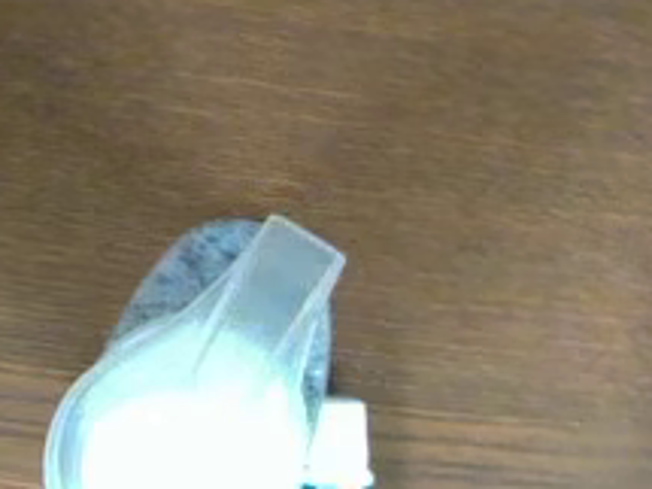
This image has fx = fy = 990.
When point <222, 481> and point <204, 86> are compared by distance to the camera, the closer is point <222, 481>.
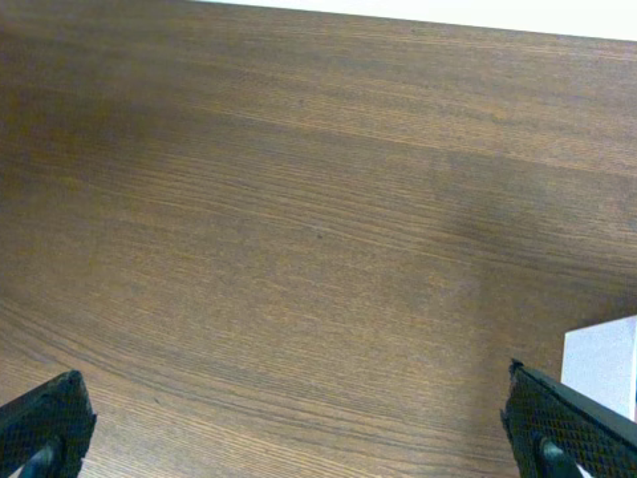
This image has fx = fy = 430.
When point <584, 416> and point <559, 48> are compared by distance to the camera, the closer is point <584, 416>.
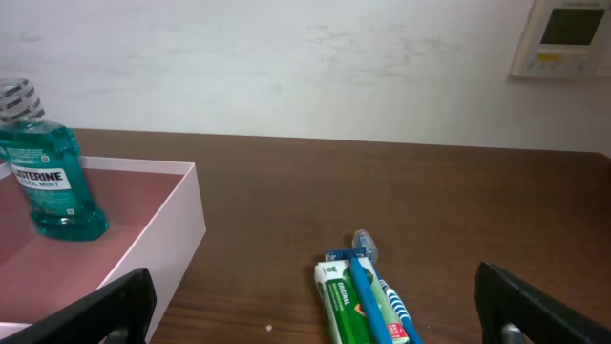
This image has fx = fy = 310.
When point <595, 195> and point <77, 67> are compared by distance to the camera, the closer is point <595, 195>.
